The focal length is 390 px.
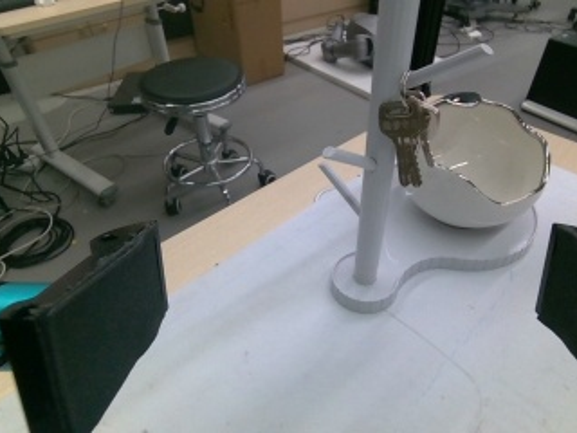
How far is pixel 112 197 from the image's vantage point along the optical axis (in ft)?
4.776

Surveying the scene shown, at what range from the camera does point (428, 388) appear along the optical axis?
0.275m

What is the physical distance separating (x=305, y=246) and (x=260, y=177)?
3.705 ft

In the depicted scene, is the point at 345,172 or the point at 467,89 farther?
the point at 467,89

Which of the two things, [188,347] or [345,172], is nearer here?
[188,347]

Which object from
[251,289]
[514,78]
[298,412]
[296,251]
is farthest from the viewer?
[514,78]

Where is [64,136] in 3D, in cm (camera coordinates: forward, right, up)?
(184.8, -102.5, 36.8)

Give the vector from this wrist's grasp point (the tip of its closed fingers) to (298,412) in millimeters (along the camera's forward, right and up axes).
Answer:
(156, -9, -127)

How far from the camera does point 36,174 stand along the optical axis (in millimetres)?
1620

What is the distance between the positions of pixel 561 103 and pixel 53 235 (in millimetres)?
2223

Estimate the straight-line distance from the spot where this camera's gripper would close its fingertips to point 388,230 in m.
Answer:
0.277

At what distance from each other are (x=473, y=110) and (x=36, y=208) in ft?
4.921

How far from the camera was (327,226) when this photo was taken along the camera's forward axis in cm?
40.4

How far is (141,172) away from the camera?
1.616m

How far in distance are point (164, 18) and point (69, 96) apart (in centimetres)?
69.4

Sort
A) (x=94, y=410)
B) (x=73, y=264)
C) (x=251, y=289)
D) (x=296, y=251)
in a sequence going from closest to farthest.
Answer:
1. (x=94, y=410)
2. (x=251, y=289)
3. (x=296, y=251)
4. (x=73, y=264)

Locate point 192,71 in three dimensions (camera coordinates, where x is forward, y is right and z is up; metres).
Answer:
(1.221, -0.295, 0.447)

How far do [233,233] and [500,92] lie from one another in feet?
7.055

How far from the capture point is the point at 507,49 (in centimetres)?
253.7

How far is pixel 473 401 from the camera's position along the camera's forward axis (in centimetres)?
26.6

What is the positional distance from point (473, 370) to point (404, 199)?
0.184 metres

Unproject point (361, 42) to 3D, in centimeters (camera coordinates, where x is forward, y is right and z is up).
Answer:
(210.4, 39.9, 94.8)

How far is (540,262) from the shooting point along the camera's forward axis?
35.6 cm

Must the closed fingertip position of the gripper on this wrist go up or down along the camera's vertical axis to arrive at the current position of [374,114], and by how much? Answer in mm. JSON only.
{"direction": "up", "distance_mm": 67}

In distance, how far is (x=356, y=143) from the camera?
0.561 meters

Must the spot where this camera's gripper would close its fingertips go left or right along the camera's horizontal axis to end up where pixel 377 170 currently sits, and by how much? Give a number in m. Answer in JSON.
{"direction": "right", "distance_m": 0.042}

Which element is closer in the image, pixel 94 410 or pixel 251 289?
pixel 94 410
